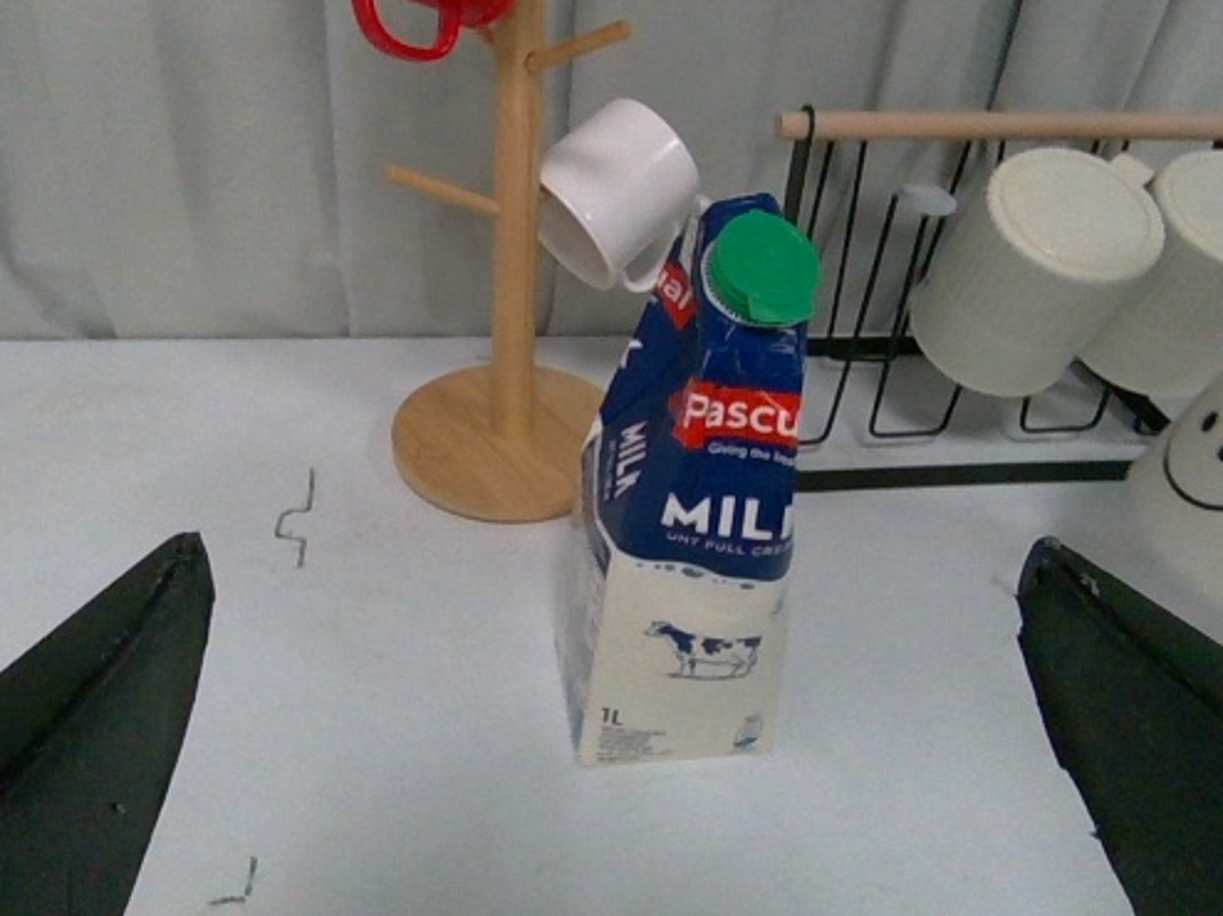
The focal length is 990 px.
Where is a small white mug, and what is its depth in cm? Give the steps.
Location: (620, 179)
Edge pixels: (568, 269), (661, 120)
Size in the image = √((661 - 568)² + (269 - 120)²) = 176 px
Physical size ≈ 8.5 cm
Depth = focal length × physical size / size in the image = 990 × 8.5 / 176 = 47.8 cm
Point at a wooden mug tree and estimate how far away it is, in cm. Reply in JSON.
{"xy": [488, 439], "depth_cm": 52.0}
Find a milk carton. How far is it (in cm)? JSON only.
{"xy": [682, 550], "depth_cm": 29.8}
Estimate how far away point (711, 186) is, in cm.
56.1
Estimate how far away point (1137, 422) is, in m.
0.546
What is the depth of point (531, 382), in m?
0.509
